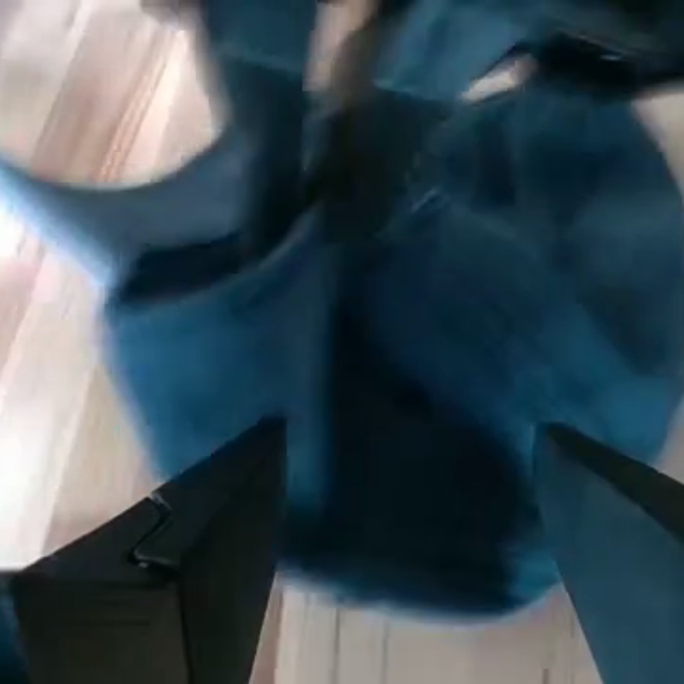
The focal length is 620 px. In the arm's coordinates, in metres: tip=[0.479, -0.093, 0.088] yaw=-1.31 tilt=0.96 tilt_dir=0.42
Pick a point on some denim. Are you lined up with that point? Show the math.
Denim: at (398, 276)
Spot straight below the gripper: (463, 558)
Gap right in the picture ≈ -0.011 m
Gap up in the picture ≈ 0.086 m
Picture right, in the arm's axes = (cos(yaw), sin(yaw)) = (cos(-1.31), sin(-1.31)) = (0.258, -0.966)
Picture up, in the arm's axes = (-sin(yaw), cos(yaw)) = (0.966, 0.258)
Move = gap right · picture right + gap up · picture up = -0.011 · (0.258, -0.966) + 0.086 · (0.966, 0.258) = (0.080, 0.033) m
Goal = tip + move = (0.479, -0.093) + (0.080, 0.033) = (0.559, -0.060) m
Distance to move = √(0.080² + 0.033²) = 0.087 m
Lined up (within 0.02 m)? 0.087 ≥ 0.02, so no
